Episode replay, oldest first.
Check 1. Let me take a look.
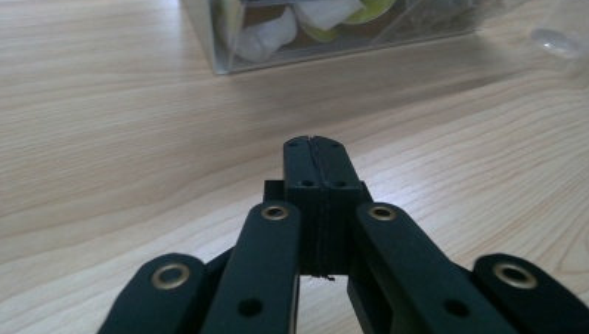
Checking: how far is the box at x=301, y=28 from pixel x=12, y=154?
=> 18.3 centimeters
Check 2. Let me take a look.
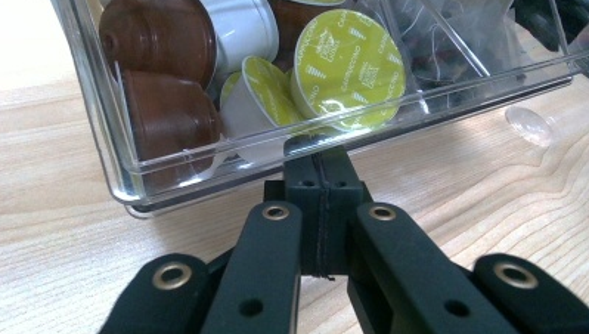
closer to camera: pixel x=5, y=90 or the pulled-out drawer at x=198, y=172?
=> The pulled-out drawer at x=198, y=172
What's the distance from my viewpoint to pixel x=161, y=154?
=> 10.7 centimeters
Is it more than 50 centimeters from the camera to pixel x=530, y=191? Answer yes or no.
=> No
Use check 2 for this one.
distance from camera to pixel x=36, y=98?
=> 20.0 centimeters
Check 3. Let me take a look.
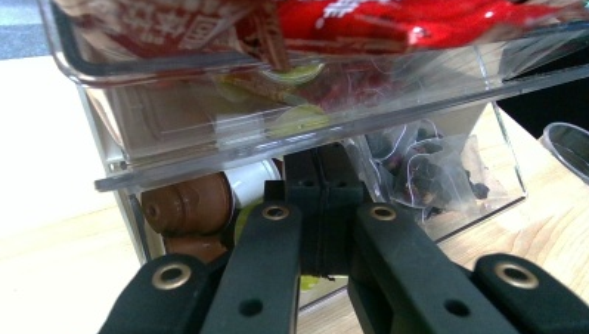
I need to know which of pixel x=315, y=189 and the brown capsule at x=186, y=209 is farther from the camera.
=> The brown capsule at x=186, y=209
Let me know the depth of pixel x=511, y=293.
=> 5.4 centimeters
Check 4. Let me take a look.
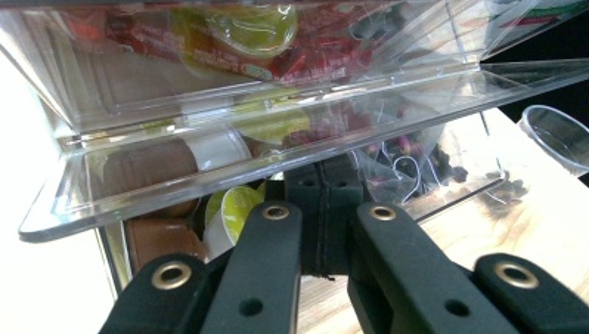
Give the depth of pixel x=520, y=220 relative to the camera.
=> 32.5 centimeters
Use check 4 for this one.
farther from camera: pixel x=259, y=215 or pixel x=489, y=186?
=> Pixel x=489, y=186
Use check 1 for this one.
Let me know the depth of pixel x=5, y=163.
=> 16.9 centimeters
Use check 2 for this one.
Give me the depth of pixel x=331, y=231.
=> 9.0 centimeters
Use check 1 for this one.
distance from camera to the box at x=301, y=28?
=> 20.5 centimeters
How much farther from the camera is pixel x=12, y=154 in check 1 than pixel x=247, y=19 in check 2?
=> 2.5 centimeters
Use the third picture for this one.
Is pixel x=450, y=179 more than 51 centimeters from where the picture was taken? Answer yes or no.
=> No
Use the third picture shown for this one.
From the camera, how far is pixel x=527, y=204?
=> 34.7 centimeters
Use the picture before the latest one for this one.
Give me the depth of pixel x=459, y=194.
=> 23.7 centimeters
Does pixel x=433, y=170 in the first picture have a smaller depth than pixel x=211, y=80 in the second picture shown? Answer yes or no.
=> No
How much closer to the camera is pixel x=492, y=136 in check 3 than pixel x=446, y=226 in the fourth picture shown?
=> 4.7 centimeters
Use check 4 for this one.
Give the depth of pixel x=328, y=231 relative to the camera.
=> 8.8 centimeters
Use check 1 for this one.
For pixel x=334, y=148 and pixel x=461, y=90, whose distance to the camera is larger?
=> Pixel x=461, y=90
